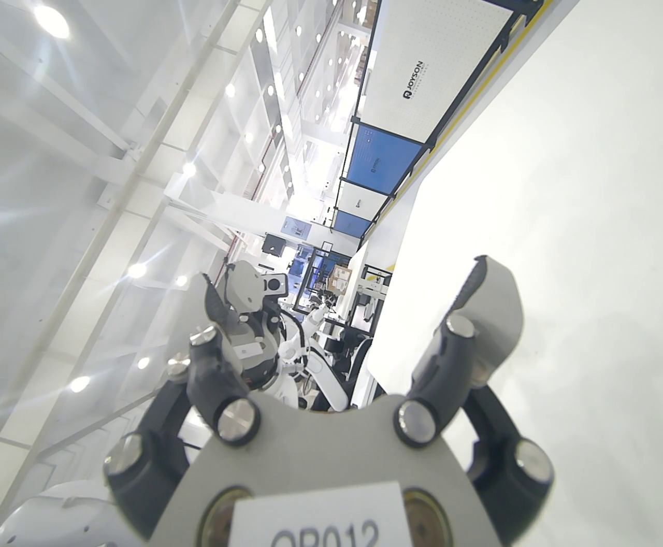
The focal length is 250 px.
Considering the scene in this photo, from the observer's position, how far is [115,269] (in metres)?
4.376

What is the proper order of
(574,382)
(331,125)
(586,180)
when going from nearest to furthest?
(574,382) < (586,180) < (331,125)

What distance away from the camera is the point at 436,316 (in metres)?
0.377

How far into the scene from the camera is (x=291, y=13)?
5.694 metres

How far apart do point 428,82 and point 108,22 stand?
5206mm

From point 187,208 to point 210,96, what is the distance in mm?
2514

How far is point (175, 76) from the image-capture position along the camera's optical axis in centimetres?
492.0

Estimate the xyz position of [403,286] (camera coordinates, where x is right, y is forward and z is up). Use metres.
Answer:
(0.166, 0.570, -0.061)

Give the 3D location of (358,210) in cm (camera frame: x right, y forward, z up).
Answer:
(48.6, 491.2, 106.7)

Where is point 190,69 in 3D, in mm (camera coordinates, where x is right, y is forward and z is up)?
(-3101, 4927, 4101)

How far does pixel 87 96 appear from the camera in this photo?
146.96 inches

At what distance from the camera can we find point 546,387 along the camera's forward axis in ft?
0.594

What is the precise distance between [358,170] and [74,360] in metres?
6.024

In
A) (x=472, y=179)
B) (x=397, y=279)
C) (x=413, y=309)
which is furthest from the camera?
(x=397, y=279)

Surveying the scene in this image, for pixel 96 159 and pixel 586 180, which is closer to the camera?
pixel 586 180

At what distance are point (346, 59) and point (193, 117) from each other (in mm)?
4539

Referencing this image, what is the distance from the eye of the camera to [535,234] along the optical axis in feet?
0.797

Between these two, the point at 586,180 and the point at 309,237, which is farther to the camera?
the point at 309,237

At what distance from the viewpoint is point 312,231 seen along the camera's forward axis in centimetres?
575.9

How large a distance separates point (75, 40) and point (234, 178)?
3502 millimetres

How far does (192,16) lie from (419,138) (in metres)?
5.708

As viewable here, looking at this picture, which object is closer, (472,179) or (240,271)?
(240,271)

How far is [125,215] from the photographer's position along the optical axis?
4.502m
